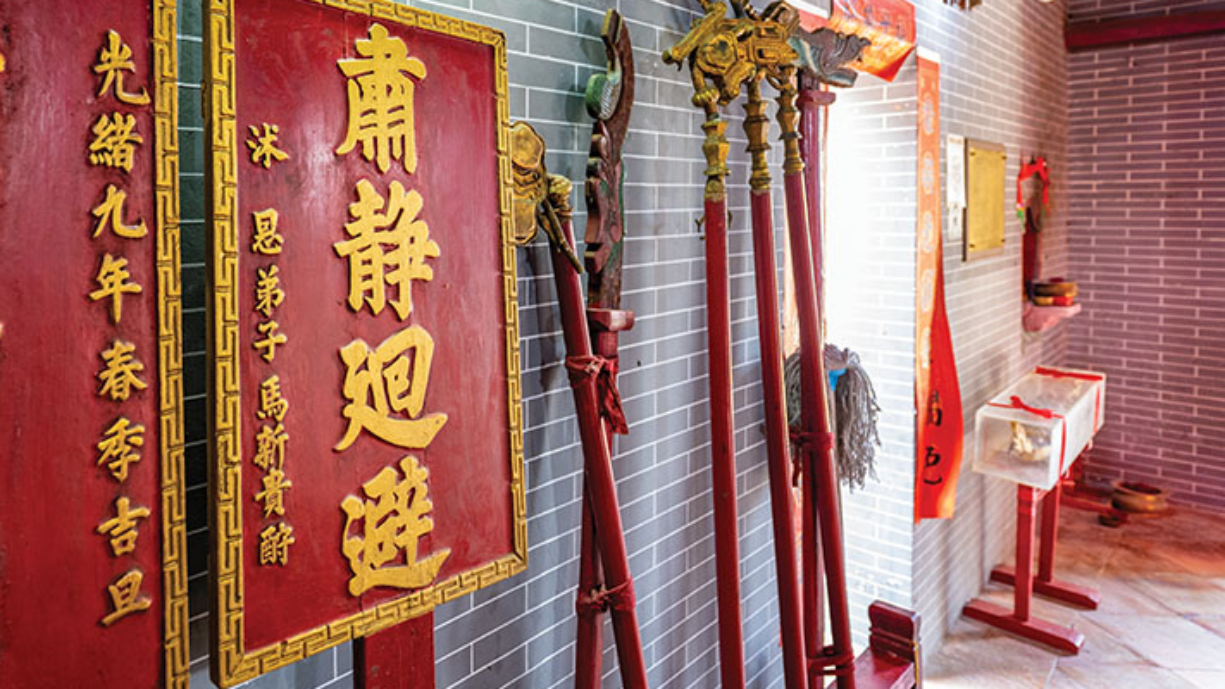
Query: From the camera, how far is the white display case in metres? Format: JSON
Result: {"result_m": 3.1}
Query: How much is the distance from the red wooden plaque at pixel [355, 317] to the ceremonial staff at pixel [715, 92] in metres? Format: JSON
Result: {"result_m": 0.9}
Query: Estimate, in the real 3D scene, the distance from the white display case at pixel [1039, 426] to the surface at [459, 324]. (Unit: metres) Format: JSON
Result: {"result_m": 2.6}
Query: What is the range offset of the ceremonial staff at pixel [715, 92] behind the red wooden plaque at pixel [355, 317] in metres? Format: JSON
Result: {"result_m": 0.5}
